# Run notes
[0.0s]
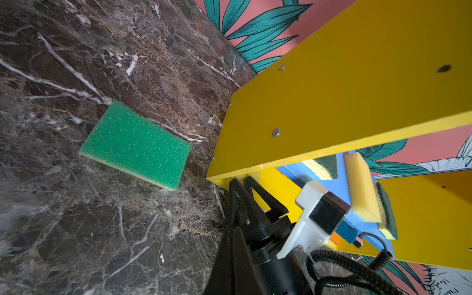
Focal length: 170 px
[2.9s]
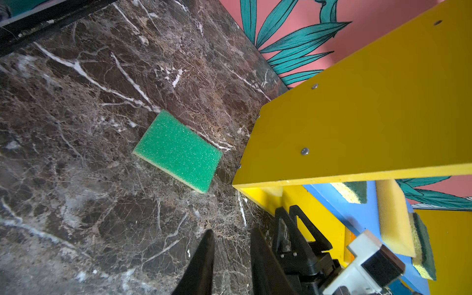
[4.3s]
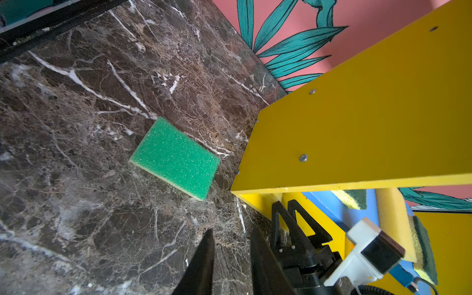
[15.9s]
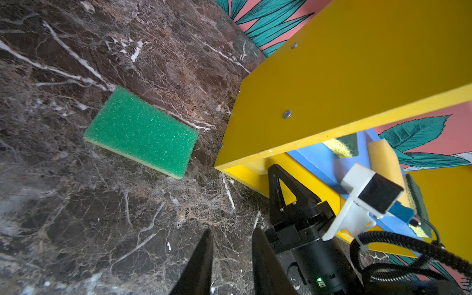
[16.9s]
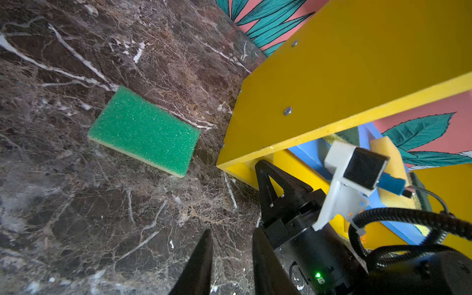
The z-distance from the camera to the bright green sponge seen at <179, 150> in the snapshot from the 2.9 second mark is 23.9 centimetres.
